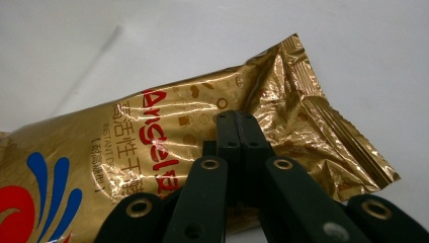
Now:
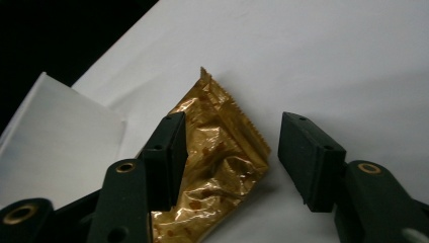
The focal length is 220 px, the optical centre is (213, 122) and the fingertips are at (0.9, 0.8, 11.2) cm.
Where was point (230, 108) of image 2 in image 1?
[324, 106]
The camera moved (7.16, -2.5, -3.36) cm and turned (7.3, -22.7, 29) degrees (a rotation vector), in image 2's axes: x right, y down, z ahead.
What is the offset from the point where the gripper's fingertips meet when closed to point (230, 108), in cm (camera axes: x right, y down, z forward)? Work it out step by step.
Same point in image 1: (324, 106)
Lens distortion: small
Corrected for the turn = (324, 106) rotated by (-7.3, 22.7, -29) degrees = (436, 38)
Disparity in x = 436 - 230 = 206 px
Pixels from centre = 436 - 213 = 223 px
Depth = (focal length · move right - pixels from centre · move ahead) / disparity = (220 · 7.16 - 223 · (-3.36)) / 206 = (1575.2 - (-749.28)) / 206 = 2324.48 / 206 = 11.3 cm
Right of the camera = (x - centre x) · depth / focal length = (230 - 213) · 11.3 / 220 = 0.9 cm
Down from the camera = (y - centre y) · depth / focal length = (108 - 122) · 11.3 / 220 = -0.7 cm
From the fingertips = (right, down, depth) - fingertips = (0.9, -0.7, 11.3) - (0.9, 0.8, 11.2) = (0.0, -1.5, 0.1) cm
Between the fingers? maybe
